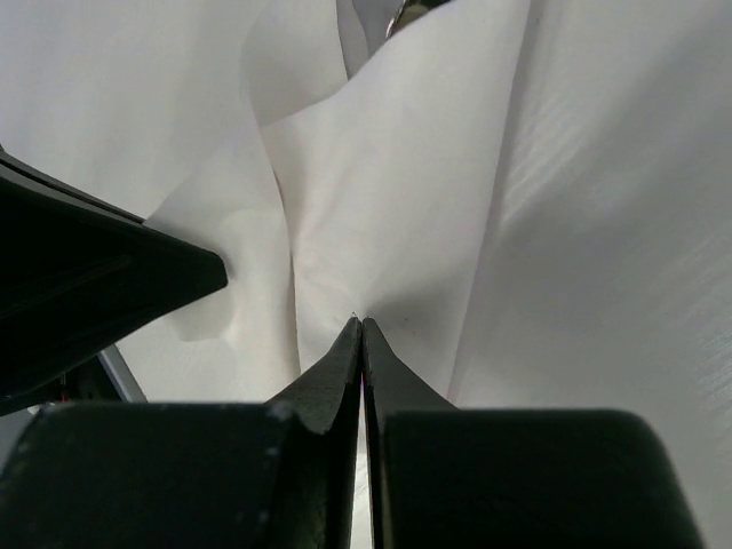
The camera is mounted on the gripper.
Q1. What distance is the spot at pixel (647, 374) from the camera at?
A1. 12.7 cm

Q2. Check whether the spot at pixel (117, 271) lies at a greater depth than the spot at pixel (26, 198). (yes/no)
A2. yes

Q3. Let me know the depth of the spot at pixel (637, 358).
A3. 12.8 cm

Q4. I need to know if the spot at pixel (31, 172) is closer than 30 cm to the camera. (yes/no)
A4. yes

Q5. how far apart the spot at pixel (26, 198) and the spot at pixel (637, 358)
A5. 17.3 cm

Q6. Which is at a greater distance from the camera, the spot at pixel (74, 195) or the spot at pixel (127, 430)?
A6. the spot at pixel (74, 195)

